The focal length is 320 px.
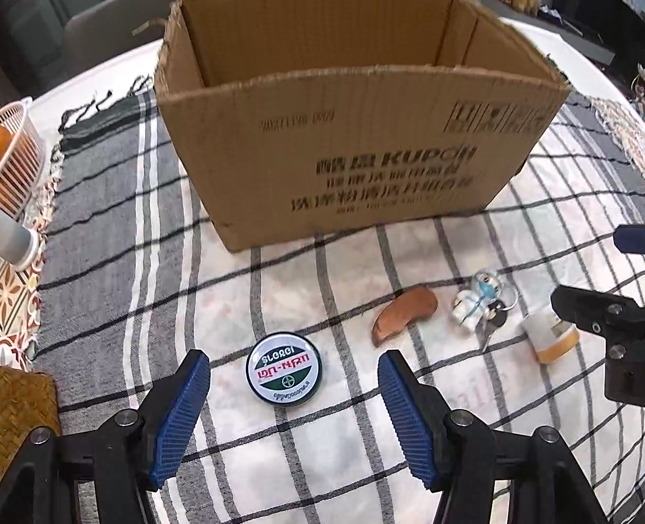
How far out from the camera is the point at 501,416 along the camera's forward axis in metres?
0.194

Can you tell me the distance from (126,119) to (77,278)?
0.214 metres

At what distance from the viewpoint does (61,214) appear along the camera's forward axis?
0.254 meters

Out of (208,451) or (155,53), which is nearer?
(208,451)

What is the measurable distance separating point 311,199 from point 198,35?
162 mm

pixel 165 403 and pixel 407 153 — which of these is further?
pixel 407 153

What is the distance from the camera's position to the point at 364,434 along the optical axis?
7.52 inches

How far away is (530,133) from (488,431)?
186 mm

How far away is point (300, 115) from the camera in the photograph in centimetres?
13.0

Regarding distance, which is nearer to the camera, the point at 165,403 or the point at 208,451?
the point at 165,403

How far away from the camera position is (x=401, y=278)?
23.8cm

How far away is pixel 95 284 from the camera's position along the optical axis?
22.7cm

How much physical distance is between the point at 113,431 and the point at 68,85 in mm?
637

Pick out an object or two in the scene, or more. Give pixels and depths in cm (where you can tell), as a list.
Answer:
- orange lid [551,336]: 18.7 cm
- small grey cup [2,234]
- round black tin [285,375]: 18.9 cm
- open cardboard box [365,164]: 17.3 cm

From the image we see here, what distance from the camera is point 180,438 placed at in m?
0.076

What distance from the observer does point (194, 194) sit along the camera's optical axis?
0.264 metres

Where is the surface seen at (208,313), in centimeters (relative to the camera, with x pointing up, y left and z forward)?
(-3.8, 8.3, 22.2)

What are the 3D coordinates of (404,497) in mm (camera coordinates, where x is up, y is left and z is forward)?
(-160, -61, 172)
